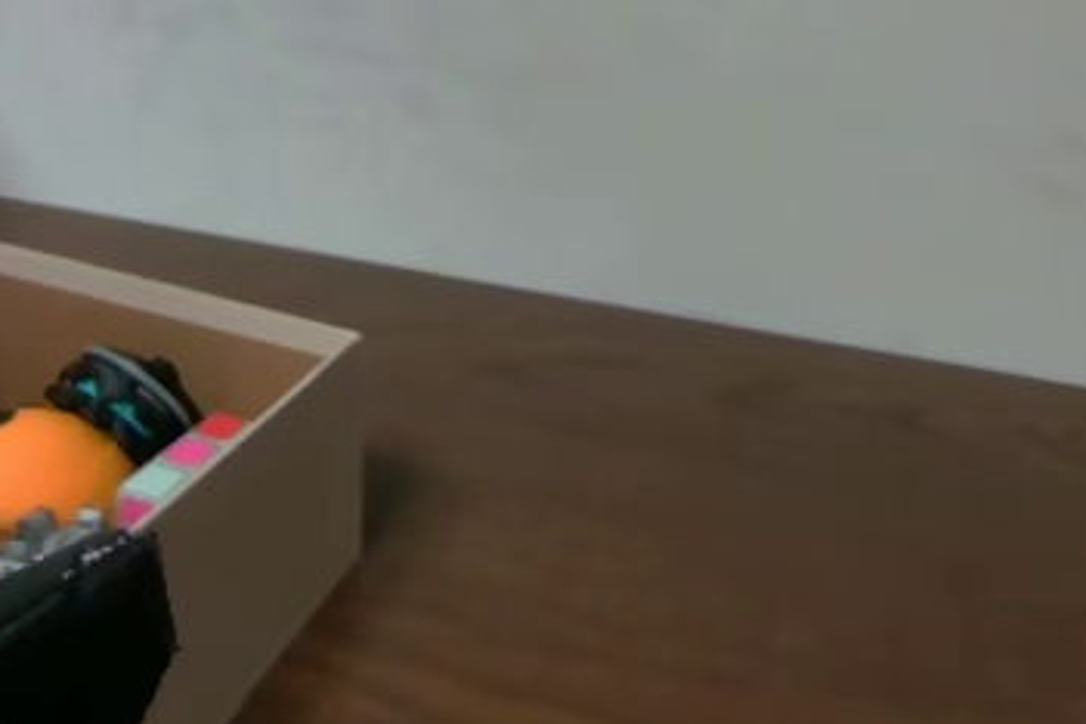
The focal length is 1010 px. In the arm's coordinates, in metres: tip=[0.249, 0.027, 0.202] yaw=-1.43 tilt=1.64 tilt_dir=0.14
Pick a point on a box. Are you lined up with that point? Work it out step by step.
Box: at (7, 307)
Where the gripper would land if it went straight down: below the image
Offset right in the image ≈ -0.246 m
Offset up in the image ≈ 0.293 m
Image right, in the arm's axes = (cos(yaw), sin(yaw)) = (cos(-1.43), sin(-1.43)) = (0.140, -0.990)
Image up, in the arm's axes = (-sin(yaw), cos(yaw)) = (0.990, 0.140)
Move = offset right × image right + offset up × image up = -0.246 × (0.140, -0.990) + 0.293 × (0.990, 0.140) = (0.256, 0.285) m
Goal = tip + move = (0.249, 0.027) + (0.256, 0.285) = (0.505, 0.312) m
Distance to move = √(0.256² + 0.285²) = 0.383 m
Lined up (within 0.02 m)? 0.383 ≥ 0.02, so no
